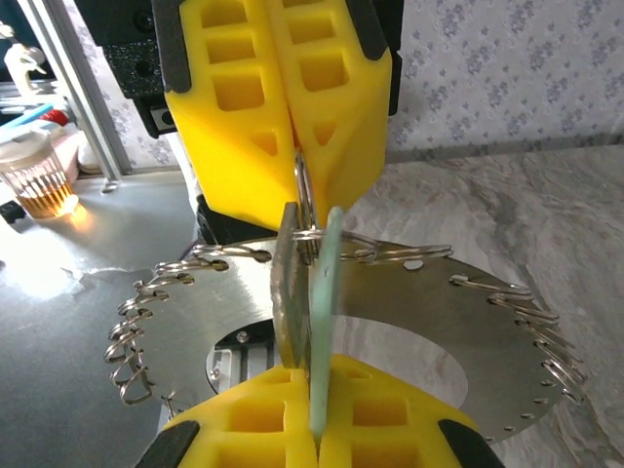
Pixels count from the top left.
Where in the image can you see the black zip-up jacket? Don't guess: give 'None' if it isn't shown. None
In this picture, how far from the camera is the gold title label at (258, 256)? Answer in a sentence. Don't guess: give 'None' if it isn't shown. None
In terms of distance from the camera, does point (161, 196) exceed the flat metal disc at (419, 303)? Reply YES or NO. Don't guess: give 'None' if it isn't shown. YES
